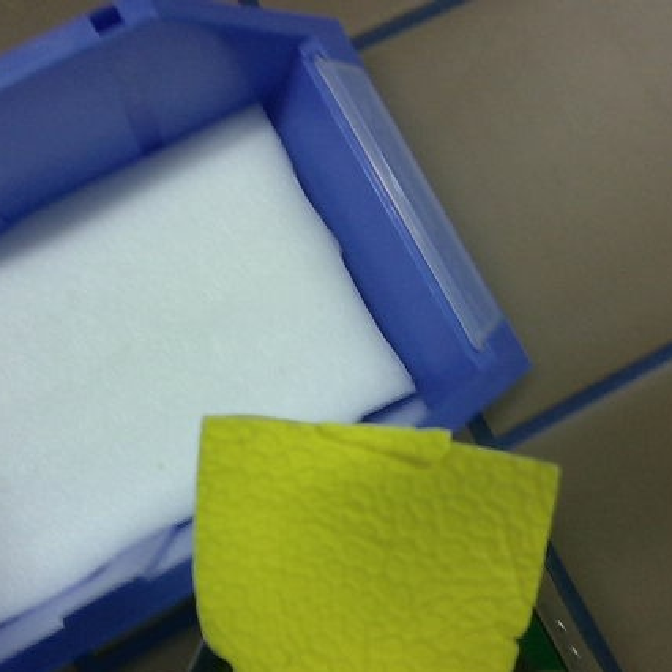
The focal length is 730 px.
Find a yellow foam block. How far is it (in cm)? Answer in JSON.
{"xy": [371, 556], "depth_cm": 12.6}
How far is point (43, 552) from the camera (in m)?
0.34
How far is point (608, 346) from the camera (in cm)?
39.2
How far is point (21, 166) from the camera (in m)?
0.31
